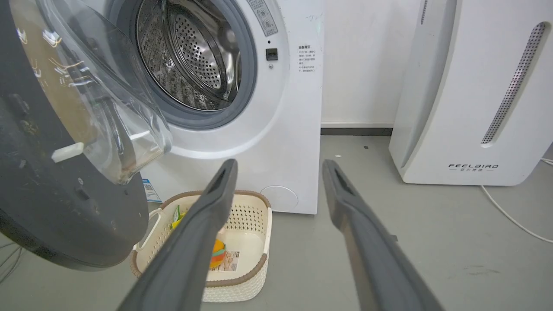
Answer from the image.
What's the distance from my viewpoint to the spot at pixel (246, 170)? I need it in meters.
0.574

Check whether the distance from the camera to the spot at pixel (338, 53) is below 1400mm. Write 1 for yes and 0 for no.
1

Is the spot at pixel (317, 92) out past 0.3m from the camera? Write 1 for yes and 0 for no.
1

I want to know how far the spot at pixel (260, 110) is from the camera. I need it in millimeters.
484

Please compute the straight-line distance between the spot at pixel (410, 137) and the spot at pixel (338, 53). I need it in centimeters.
41.5

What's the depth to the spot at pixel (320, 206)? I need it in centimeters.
69.8

